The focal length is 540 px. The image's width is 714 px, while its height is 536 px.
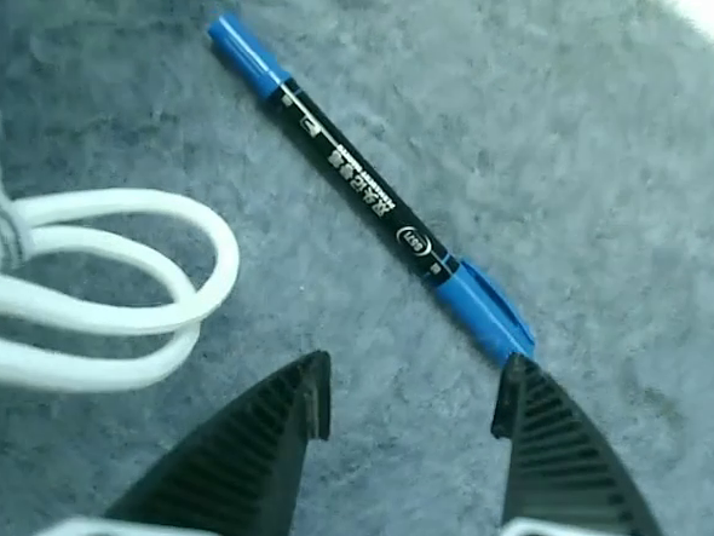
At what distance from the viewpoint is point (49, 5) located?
0.160 meters

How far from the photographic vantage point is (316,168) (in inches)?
6.66

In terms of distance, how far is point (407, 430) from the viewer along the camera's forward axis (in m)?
0.186

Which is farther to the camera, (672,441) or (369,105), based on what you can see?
(672,441)

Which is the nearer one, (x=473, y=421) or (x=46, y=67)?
(x=46, y=67)

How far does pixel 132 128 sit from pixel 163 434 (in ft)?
0.326

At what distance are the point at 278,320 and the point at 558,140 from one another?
0.345ft

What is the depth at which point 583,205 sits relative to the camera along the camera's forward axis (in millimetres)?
173

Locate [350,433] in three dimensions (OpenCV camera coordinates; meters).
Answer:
(-0.002, 0.056, 0.185)

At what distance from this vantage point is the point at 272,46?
0.163 meters

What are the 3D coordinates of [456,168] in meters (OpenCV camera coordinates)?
(0.031, -0.031, 0.170)

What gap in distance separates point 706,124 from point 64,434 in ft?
0.756

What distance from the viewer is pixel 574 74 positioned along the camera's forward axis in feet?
0.546

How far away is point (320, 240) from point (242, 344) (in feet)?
0.140

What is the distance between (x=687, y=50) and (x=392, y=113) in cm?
9.3

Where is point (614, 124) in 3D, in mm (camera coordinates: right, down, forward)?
(80, -45, 169)

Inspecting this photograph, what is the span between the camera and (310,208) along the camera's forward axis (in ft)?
0.561

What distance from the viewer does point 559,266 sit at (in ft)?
0.579

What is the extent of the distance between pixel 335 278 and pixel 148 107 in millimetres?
77

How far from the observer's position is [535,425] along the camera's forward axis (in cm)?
10.1

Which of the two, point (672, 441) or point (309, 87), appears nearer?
point (309, 87)
